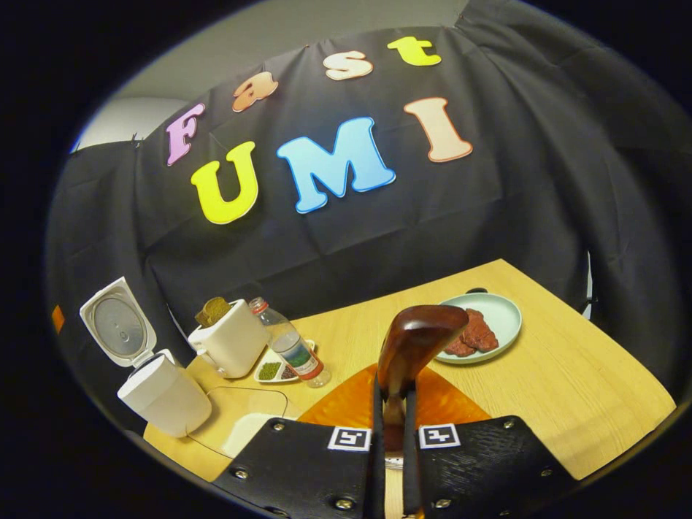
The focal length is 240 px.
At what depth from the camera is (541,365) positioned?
0.759ft

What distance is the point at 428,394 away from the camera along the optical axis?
9.2 cm

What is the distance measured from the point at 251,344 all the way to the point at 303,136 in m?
0.802

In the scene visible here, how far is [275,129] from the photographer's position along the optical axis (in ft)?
2.499

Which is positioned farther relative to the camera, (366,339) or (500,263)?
(500,263)

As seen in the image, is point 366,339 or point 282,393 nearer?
point 282,393

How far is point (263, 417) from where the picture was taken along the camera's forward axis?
0.350 metres

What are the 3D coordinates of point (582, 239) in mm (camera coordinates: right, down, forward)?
(689, -76, 429)

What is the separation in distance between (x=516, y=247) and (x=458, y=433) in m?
0.856

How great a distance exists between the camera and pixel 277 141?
2.534ft

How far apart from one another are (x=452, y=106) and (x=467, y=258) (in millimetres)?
659

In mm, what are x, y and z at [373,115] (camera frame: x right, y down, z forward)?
(68, -585, 696)

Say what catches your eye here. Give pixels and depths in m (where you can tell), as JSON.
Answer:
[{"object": "clear rectangular container", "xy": [244, 421]}, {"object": "clear plastic bottle", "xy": [291, 348]}, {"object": "black cloth wall", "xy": [433, 217], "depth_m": 0.738}, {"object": "white toaster", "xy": [233, 341], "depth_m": 0.547}, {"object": "pale green plate", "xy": [503, 319], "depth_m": 0.365}, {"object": "wooden table", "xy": [565, 377], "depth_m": 0.180}]

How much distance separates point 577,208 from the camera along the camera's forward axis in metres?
0.413

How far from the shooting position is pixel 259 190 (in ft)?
2.698

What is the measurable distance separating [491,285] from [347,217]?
517 millimetres

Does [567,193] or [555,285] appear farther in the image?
[555,285]

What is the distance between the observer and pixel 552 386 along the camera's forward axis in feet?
0.604
